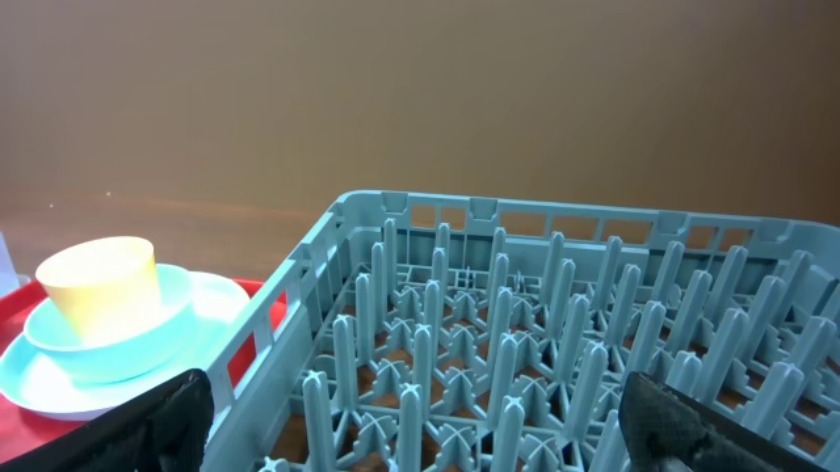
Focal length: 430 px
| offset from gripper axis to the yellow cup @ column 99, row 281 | left: 23.0 cm, down: 8.6 cm |
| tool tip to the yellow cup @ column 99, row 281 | 31.1 cm |
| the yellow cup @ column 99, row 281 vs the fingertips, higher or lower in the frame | higher |
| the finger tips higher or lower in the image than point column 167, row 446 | higher |
